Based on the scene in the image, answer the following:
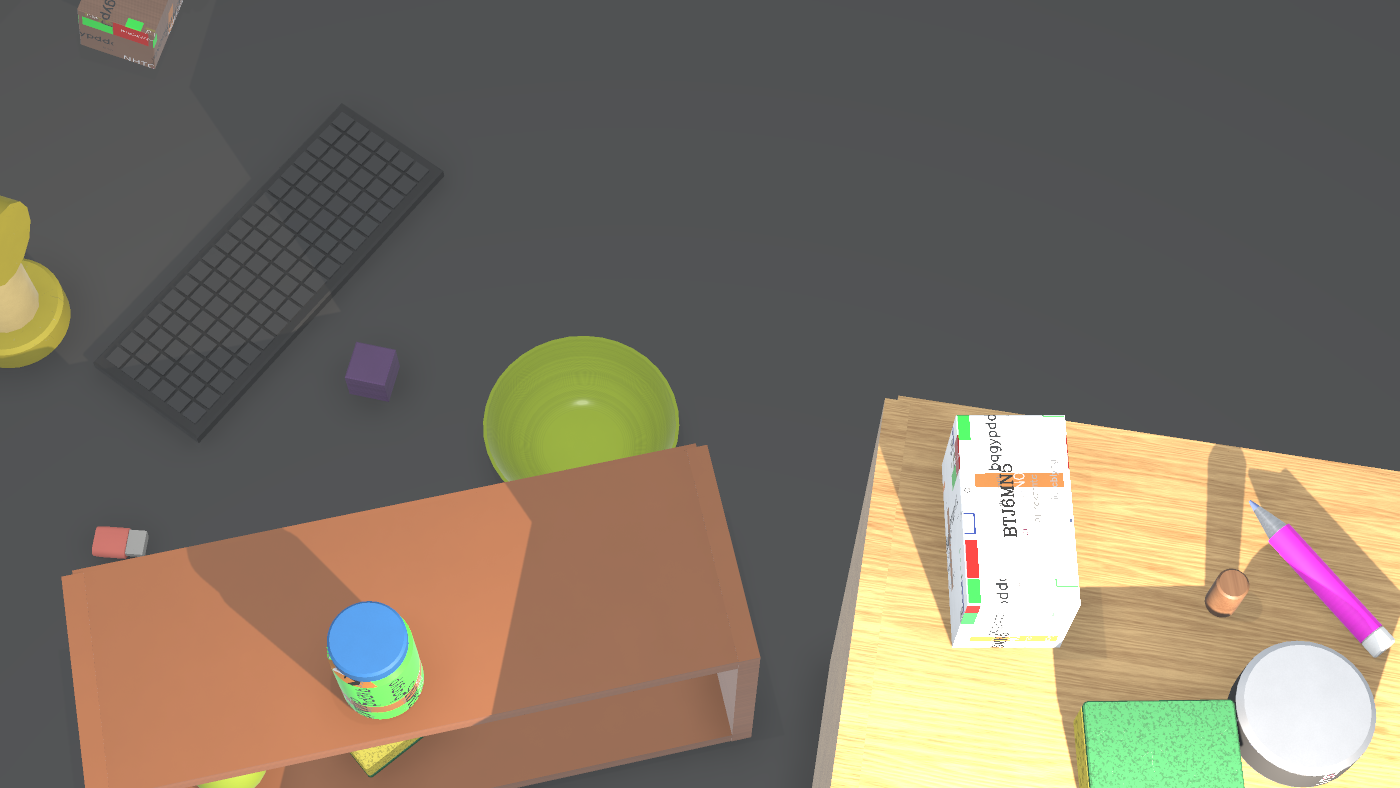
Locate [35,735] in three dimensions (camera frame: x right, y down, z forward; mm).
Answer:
(-580, 298, 1924)

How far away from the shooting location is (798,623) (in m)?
1.98

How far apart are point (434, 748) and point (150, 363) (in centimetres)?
46.6

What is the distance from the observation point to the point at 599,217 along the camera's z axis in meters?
2.15

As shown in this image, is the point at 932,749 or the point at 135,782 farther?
the point at 135,782

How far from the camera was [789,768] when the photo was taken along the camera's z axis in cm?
192.0

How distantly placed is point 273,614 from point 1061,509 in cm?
69.5

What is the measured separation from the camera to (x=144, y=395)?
6.721ft

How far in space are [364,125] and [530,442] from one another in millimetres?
380

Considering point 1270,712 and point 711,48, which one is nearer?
point 1270,712

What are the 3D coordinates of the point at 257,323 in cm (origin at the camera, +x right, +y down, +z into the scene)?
(-41.8, -6.7, 208.2)

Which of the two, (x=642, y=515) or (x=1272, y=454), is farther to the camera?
(x=642, y=515)

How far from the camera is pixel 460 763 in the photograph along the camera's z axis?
74.81 inches

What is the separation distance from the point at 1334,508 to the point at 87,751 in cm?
94.1

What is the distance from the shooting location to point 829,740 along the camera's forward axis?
1.55 metres

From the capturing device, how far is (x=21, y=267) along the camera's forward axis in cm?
201.2

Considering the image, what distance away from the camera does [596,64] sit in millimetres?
2226
